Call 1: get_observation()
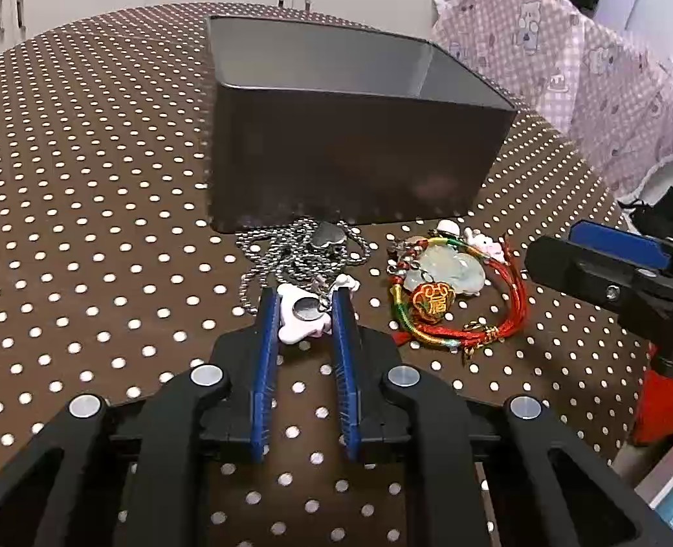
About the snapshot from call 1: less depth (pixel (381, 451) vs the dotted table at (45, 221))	pixel (381, 451)
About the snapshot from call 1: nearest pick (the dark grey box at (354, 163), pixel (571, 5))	the dark grey box at (354, 163)
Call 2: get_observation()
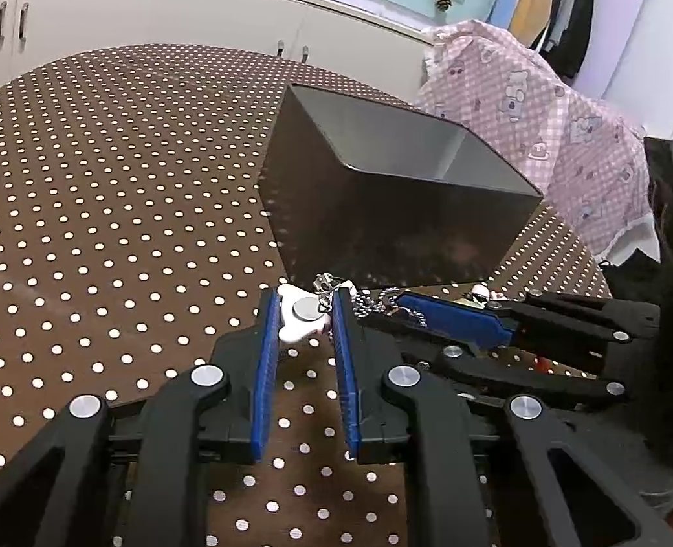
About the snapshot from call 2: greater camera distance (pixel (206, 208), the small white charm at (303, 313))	pixel (206, 208)
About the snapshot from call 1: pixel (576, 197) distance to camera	10.7 in
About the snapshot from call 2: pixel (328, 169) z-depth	6.2 in
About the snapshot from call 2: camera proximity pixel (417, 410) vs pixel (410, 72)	pixel (417, 410)
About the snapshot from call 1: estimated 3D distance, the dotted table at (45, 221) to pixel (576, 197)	13.6 in
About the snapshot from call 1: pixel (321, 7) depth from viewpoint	33.5 in
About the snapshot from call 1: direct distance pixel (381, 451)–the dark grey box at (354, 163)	4.6 in
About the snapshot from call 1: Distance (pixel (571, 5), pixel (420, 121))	49.6 in
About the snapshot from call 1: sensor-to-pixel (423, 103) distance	5.7 in
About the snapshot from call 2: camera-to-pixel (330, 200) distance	6.2 in
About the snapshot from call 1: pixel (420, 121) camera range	6.0 in
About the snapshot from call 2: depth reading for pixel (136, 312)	5.7 in
